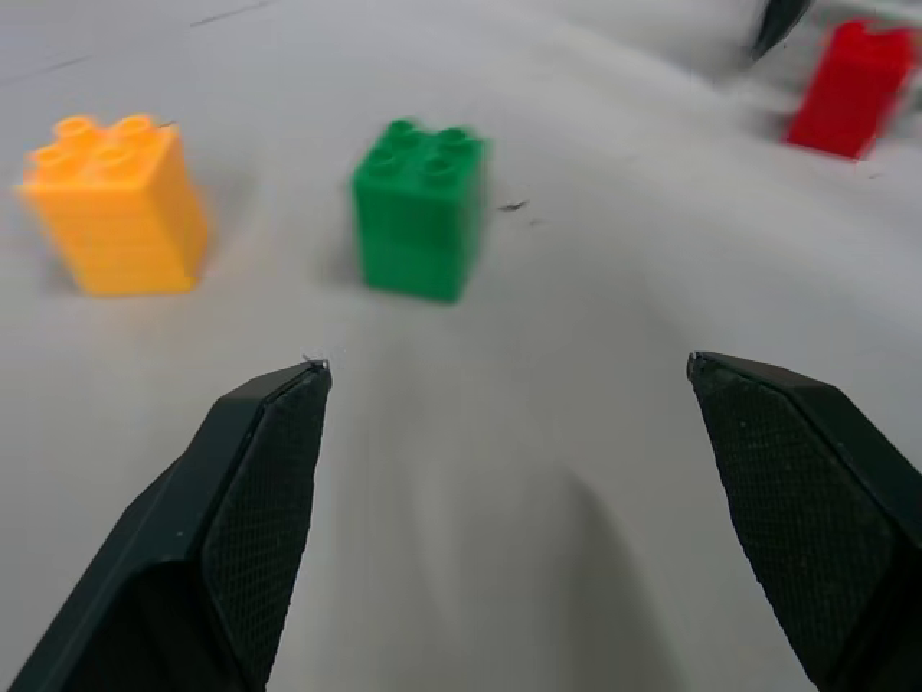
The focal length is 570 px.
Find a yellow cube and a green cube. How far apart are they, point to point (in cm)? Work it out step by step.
Yellow cube: at (117, 202), depth ≈ 14.3 cm
Green cube: at (419, 208), depth ≈ 14.3 cm
Difference across the image ≈ 7.7 cm
Depth difference = 14.3 - 14.3 = 0.0 cm
Straight-line distance = sqrt(difference across the image^2 + depth difference^2) = sqrt(7.7^2 + 0.0^2) = 7.7 cm
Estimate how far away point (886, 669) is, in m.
0.058
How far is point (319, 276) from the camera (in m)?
0.173
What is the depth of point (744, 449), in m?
0.084
